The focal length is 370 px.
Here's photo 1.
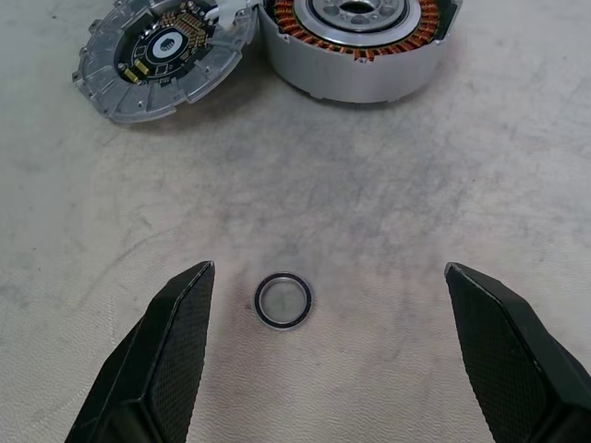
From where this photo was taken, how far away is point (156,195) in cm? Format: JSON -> {"estimate_cm": 14.8}
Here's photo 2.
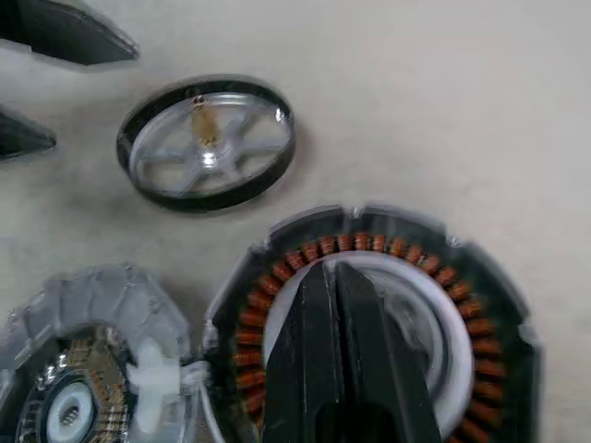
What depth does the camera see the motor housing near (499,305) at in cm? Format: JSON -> {"estimate_cm": 10.6}
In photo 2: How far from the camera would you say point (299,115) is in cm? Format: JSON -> {"estimate_cm": 20.3}
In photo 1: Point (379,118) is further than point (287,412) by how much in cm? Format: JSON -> {"estimate_cm": 5.9}
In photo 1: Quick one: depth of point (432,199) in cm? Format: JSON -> {"estimate_cm": 14.6}
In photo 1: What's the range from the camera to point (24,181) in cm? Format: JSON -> {"estimate_cm": 15.1}
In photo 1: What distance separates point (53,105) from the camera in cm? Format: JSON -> {"estimate_cm": 17.3}
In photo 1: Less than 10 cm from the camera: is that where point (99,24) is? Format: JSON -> {"estimate": false}
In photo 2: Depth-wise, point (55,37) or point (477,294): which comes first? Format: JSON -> {"estimate": "point (477,294)"}
